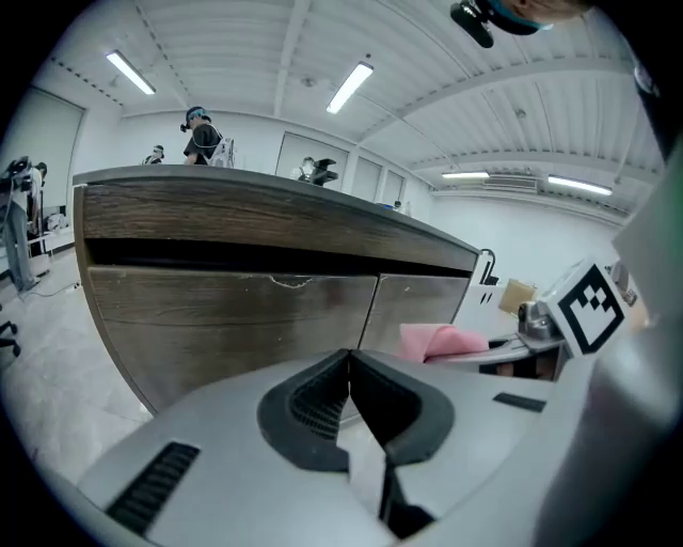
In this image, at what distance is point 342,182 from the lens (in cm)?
365.6

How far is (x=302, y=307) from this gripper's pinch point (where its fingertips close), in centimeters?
10.1

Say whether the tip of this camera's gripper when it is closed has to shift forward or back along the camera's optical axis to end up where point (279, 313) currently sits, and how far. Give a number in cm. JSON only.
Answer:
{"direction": "forward", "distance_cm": 6.9}

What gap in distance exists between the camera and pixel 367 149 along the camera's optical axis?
337.9 centimetres

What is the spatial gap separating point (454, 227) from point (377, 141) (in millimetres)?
3334

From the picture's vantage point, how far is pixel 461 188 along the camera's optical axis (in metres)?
3.853

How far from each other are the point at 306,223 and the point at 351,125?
404.3cm

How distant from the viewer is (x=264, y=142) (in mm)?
2598

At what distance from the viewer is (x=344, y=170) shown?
3585 millimetres

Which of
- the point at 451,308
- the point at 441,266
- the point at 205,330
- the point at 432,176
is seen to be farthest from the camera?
the point at 432,176

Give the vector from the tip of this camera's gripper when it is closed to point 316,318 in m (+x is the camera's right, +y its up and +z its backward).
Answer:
(-0.045, -0.006, -0.098)

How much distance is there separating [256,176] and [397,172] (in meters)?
5.096

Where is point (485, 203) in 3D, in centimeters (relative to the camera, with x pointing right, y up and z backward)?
(389.6, 194.4, -344.8)

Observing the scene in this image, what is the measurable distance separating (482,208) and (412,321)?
5.243 m

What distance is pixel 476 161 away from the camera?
2.379 metres

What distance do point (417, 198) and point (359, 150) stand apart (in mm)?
2329

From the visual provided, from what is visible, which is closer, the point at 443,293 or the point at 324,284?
the point at 324,284

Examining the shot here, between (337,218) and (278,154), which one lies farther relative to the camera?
(278,154)

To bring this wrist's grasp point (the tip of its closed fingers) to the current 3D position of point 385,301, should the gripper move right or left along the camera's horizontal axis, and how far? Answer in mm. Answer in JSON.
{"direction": "right", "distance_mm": 61}

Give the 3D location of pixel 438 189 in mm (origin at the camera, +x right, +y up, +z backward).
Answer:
(3114, 2792, -4601)

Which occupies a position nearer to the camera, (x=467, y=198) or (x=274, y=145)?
(x=274, y=145)

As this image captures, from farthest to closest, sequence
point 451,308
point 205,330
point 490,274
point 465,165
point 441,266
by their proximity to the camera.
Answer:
point 465,165, point 490,274, point 451,308, point 441,266, point 205,330

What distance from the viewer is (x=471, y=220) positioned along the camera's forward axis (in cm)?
386.9

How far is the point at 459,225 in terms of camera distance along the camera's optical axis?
165.61 inches

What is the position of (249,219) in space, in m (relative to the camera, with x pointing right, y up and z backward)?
(-0.086, 0.049, -0.131)

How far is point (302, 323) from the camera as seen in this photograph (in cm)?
19.9

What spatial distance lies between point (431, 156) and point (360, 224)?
15.094 ft
